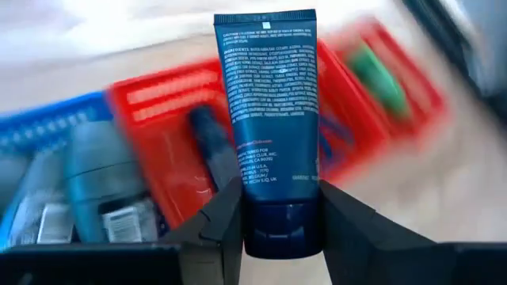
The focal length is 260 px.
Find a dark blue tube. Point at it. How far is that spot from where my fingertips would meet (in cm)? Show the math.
Where the fingertips would meet: pixel (279, 189), depth ≈ 11.0 cm
Dark blue tube: pixel (270, 119), depth ≈ 8.8 cm
Ahead = object depth − fingertip depth = 8.8 − 11.0 = -2.2 cm
Right of the fingertips ≈ -0.5 cm
Down from the fingertips ≈ -2.8 cm
Total distance = √(ahead² + right² + down²) = √((-2.2)² + (-0.5)² + (-2.8)²) = 3.6 cm
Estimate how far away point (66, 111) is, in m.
0.192
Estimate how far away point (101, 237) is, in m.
0.149
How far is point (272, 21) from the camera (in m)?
0.089
